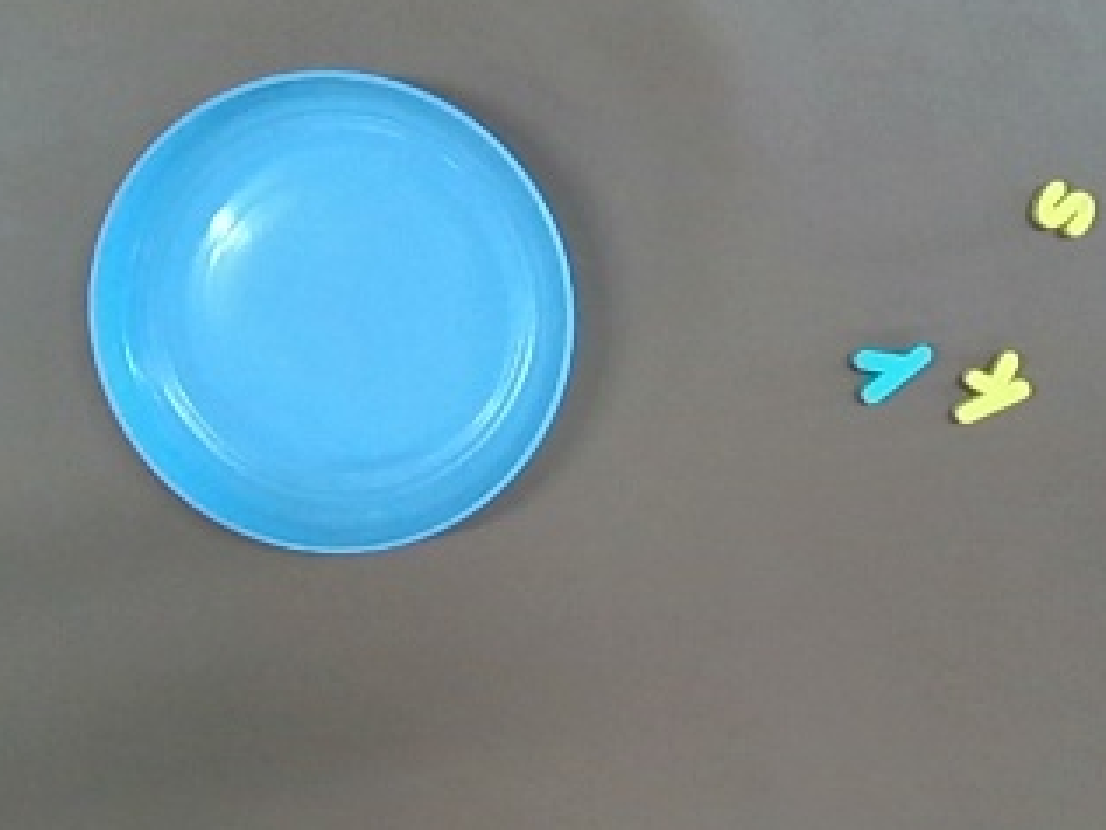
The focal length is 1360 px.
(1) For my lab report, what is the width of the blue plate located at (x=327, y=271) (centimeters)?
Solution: My estimate is 19.6 centimeters.
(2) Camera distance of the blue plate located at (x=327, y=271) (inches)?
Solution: 22.4 inches.
